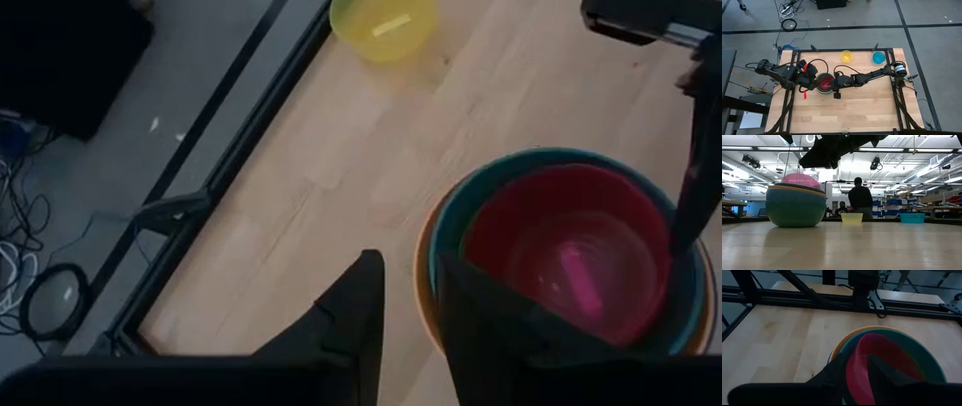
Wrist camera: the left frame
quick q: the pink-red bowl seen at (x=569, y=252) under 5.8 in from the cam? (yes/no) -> no
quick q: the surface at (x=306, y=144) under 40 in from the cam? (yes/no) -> yes
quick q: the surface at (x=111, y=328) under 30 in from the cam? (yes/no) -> yes
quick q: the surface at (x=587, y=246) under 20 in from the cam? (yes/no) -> yes
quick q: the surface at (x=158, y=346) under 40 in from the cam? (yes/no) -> yes
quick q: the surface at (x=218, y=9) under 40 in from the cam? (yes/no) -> no
